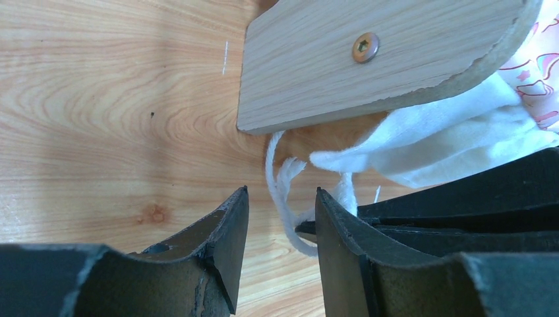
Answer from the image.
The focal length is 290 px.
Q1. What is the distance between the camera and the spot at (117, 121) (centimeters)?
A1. 14.1

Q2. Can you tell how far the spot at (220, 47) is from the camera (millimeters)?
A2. 180

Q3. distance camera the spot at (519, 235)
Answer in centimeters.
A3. 10.2

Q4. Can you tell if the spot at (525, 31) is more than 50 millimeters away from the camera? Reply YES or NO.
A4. YES

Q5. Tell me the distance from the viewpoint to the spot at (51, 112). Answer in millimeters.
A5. 125

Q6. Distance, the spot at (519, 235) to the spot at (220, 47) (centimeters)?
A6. 17.8

